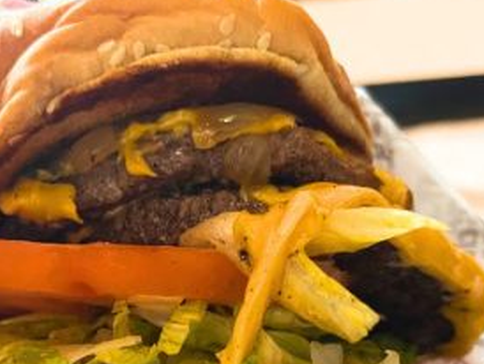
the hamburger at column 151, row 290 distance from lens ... 288 millimeters
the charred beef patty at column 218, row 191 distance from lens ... 296 millimeters
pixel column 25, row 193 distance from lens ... 298 millimeters
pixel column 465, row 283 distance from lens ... 297 millimeters
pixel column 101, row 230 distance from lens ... 300 millimeters
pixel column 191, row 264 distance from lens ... 288 millimeters
